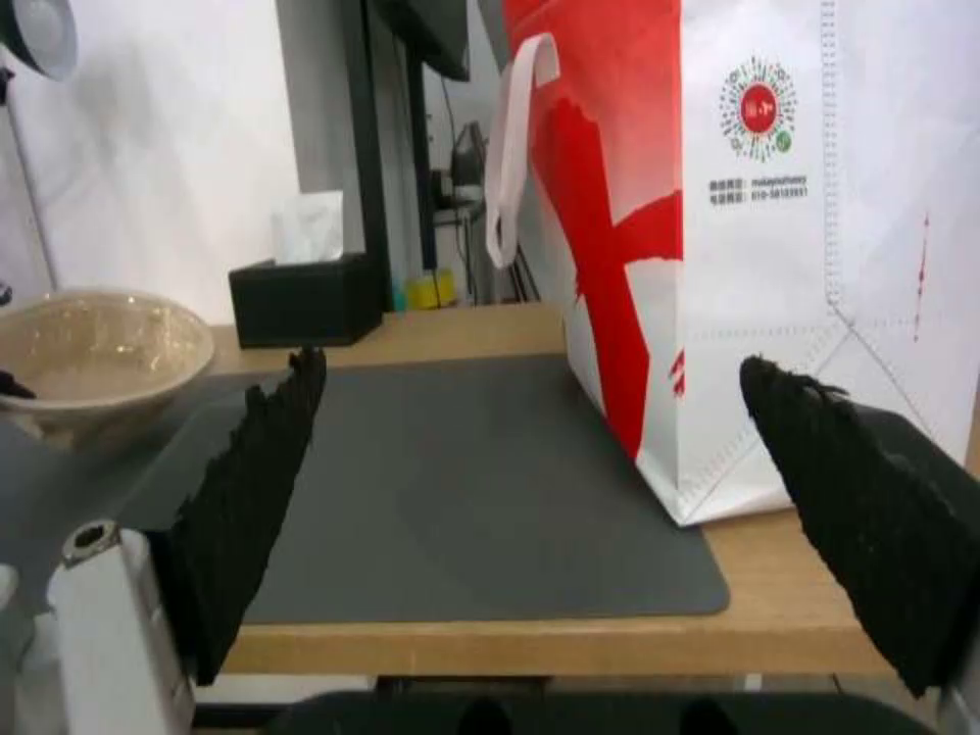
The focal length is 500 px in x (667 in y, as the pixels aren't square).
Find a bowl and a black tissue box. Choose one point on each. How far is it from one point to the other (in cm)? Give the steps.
Bowl: at (103, 358), depth ≈ 55.3 cm
Black tissue box: at (325, 304), depth ≈ 75.2 cm
Offset across the image ≈ 19.4 cm
Depth offset = 75.2 − 55.3 = 19.9 cm
Straight-line distance = √(offset across the image² + depth offset²) = √(19.4² + 19.9²) = 27.8 cm
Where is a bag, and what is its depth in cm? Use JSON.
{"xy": [756, 166], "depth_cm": 29.3}
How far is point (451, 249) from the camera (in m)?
1.989
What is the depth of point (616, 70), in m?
0.310
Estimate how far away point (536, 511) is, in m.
0.371
